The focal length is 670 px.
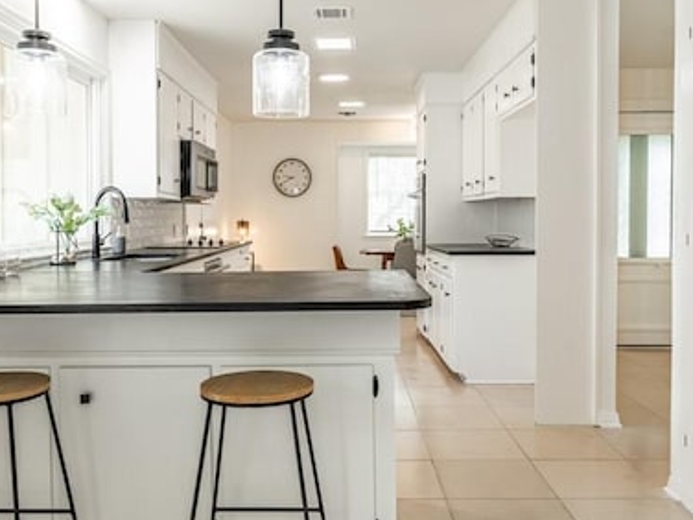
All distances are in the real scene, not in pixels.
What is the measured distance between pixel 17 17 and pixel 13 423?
1968 millimetres

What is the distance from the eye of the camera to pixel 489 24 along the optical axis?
4.69 m

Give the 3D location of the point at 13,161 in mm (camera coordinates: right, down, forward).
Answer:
(-1727, -513, 3434)

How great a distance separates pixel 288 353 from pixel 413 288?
0.50 metres

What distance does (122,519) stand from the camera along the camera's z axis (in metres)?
2.36

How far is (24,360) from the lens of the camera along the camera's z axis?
2.31 meters

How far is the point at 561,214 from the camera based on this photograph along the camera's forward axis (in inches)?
153

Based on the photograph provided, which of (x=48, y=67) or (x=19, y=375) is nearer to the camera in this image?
(x=19, y=375)

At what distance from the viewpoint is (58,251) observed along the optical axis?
3.51 meters

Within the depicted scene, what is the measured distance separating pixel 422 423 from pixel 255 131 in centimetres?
590

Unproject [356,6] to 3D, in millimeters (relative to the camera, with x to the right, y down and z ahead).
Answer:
(63, -1597, 4175)

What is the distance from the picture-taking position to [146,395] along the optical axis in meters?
2.33

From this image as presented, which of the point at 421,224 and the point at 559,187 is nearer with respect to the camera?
the point at 559,187

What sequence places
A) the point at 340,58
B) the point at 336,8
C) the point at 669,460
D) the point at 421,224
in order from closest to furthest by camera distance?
the point at 669,460
the point at 336,8
the point at 340,58
the point at 421,224

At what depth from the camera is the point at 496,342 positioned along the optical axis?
488 centimetres

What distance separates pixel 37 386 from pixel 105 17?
3061 millimetres

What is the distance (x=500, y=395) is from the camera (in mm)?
4585

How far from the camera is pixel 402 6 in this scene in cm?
419

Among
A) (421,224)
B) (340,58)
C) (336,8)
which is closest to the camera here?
(336,8)

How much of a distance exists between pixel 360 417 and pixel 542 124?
2.26 m

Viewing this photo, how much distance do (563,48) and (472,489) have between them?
7.97 ft

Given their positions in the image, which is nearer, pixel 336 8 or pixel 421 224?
pixel 336 8

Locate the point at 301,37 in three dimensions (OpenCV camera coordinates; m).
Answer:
(-0.34, -1.65, 4.92)
